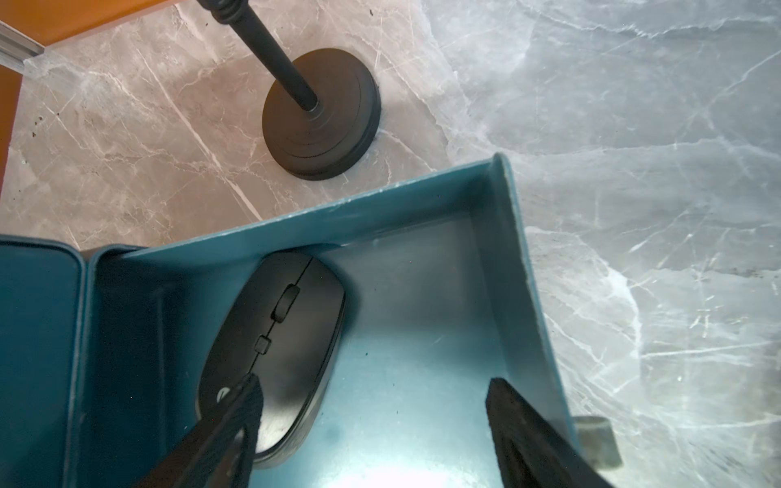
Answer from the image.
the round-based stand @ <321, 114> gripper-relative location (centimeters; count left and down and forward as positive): (5.5, -7.1, 19.6)
